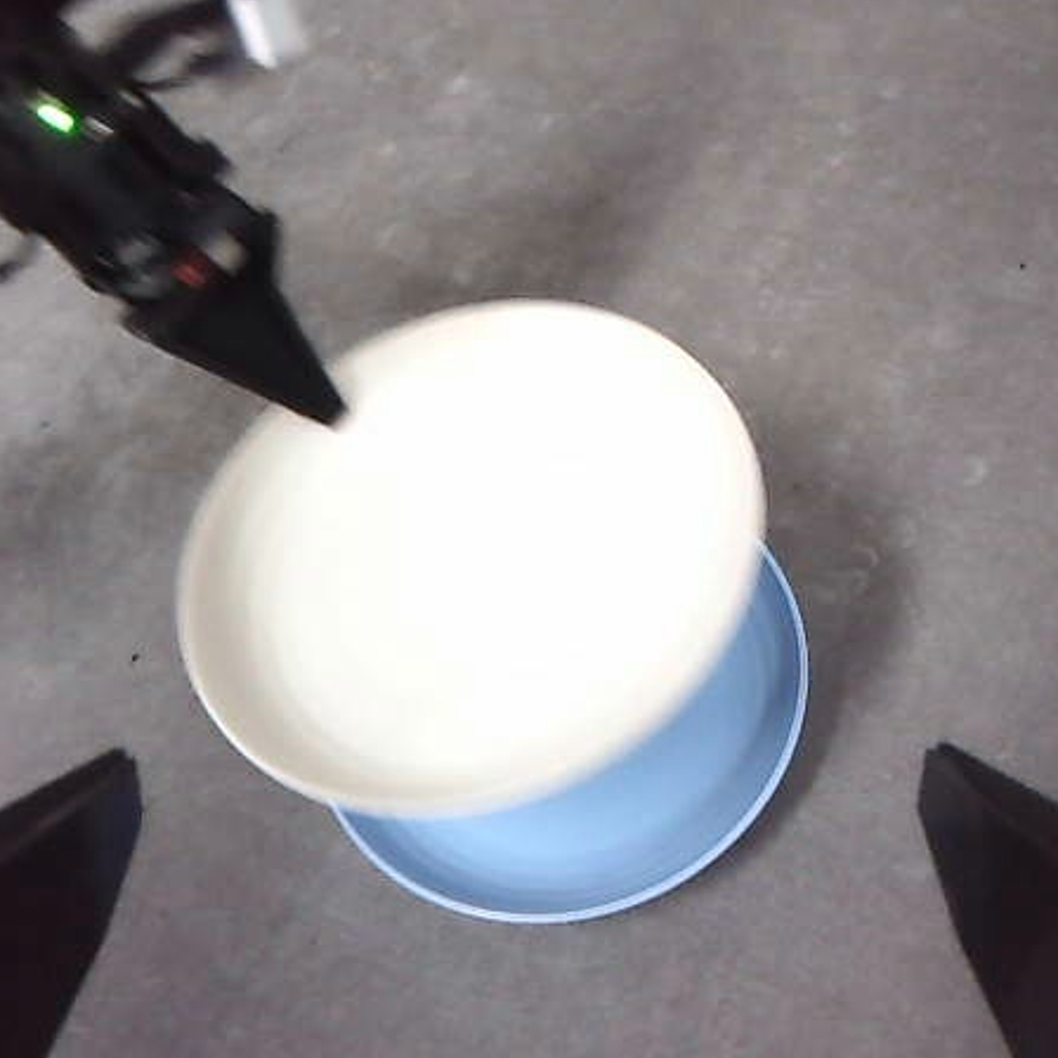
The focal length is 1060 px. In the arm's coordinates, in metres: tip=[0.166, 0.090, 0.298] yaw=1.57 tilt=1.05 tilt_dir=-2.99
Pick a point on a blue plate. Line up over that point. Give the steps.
Blue plate: pixel (702, 787)
Where the gripper would land: below the picture
Gap right in the picture ≈ -0.003 m
Gap up in the picture ≈ 0.118 m
Picture right, in the arm's axes = (cos(yaw), sin(yaw)) = (cos(1.57), sin(1.57)) = (0.001, 1.000)
Picture up, in the arm's axes = (-sin(yaw), cos(yaw)) = (-1.000, 0.001)
Move = gap right * picture right + gap up * picture up = -0.003 * (0.001, 1.000) + 0.118 * (-1.000, 0.001) = (-0.118, -0.003) m
Target = tip + move = (0.166, 0.090) + (-0.118, -0.003) = (0.048, 0.087) m
Length of the move = sqrt((-0.118)^2 + (-0.003)^2) = 0.118 m
Lined up before moving (within 0.02 m)? 0.118 >= 0.02, so no
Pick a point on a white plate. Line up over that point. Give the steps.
White plate: pixel (475, 556)
Where the gripper would land: below the picture
Gap right in the picture ≈ -0.067 m
Gap up in the picture ≈ 0.172 m
Picture right, in the arm's axes = (cos(yaw), sin(yaw)) = (cos(1.57), sin(1.57)) = (0.001, 1.000)
Picture up, in the arm's axes = (-sin(yaw), cos(yaw)) = (-1.000, 0.001)
Move = gap right * picture right + gap up * picture up = -0.067 * (0.001, 1.000) + 0.172 * (-1.000, 0.001) = (-0.172, -0.067) m
Target = tip + move = (0.166, 0.090) + (-0.172, -0.067) = (-0.006, 0.023) m
Length of the move = sqrt((-0.172)^2 + (-0.067)^2) = 0.185 m
Lined up before moving (within 0.02 m)? 0.185 >= 0.02, so no
